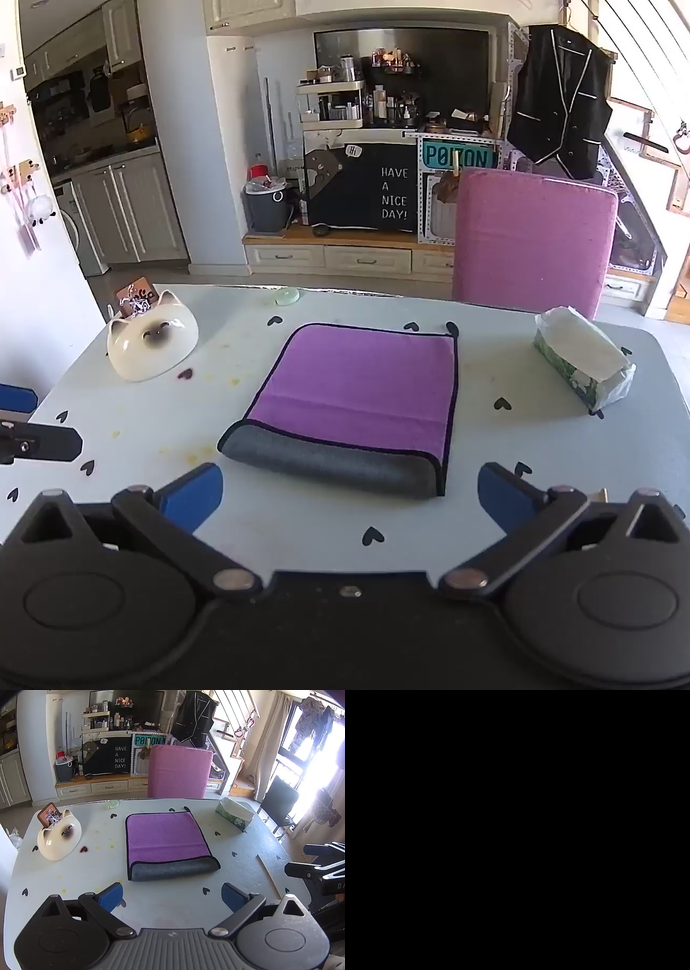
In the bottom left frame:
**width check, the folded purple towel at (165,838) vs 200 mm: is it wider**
Yes

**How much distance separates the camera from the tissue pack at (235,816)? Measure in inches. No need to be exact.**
Around 27 in

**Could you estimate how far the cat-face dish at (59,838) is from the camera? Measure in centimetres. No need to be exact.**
Around 41 cm

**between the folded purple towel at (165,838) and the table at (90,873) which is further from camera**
The folded purple towel

